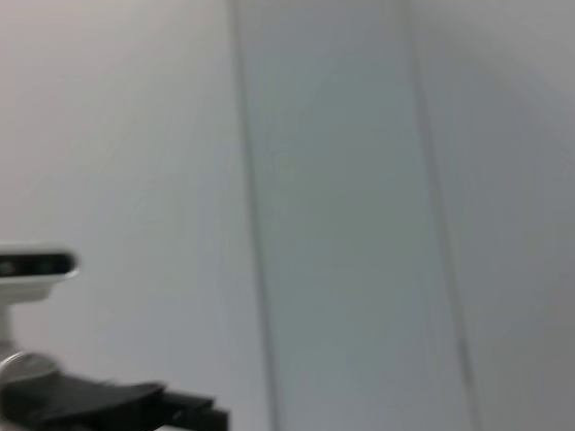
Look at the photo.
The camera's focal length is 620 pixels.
please estimate depth for point [155, 274]
Options: 0.201 m | 0.095 m | 0.902 m | 0.426 m

0.902 m

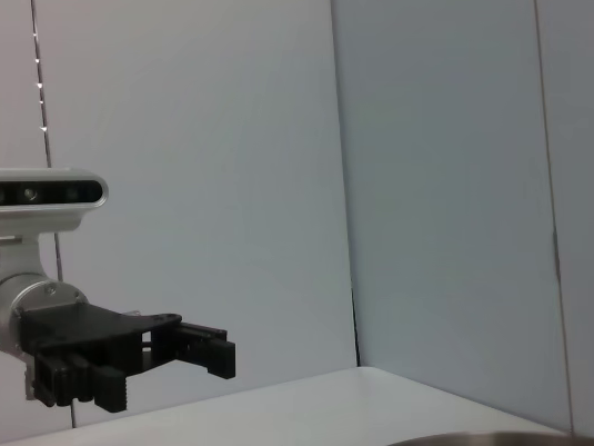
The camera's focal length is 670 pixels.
please estimate depth for point [425, 305]
Options: 3.111 m | 0.863 m | 5.906 m | 1.639 m

0.863 m

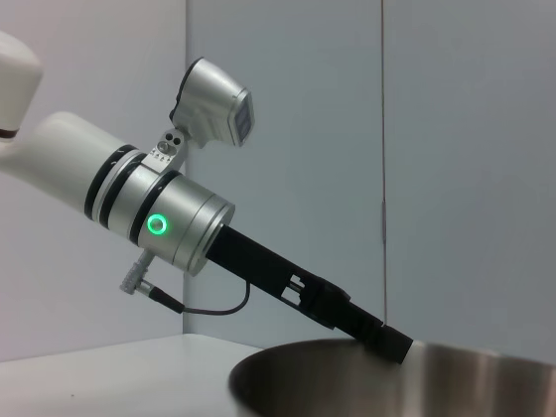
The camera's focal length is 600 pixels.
please estimate depth for point [463, 89]
Options: 0.188 m | 0.340 m | 0.614 m

0.614 m

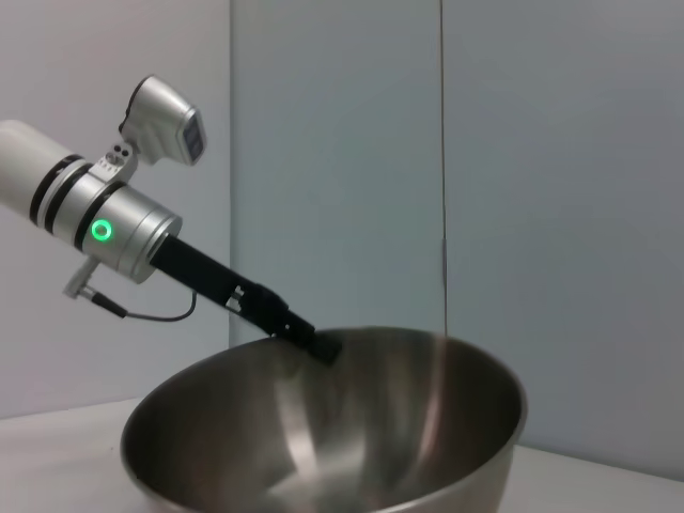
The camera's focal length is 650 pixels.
please estimate depth for point [3, 232]
Options: 0.214 m | 0.737 m | 0.115 m | 0.397 m

0.737 m

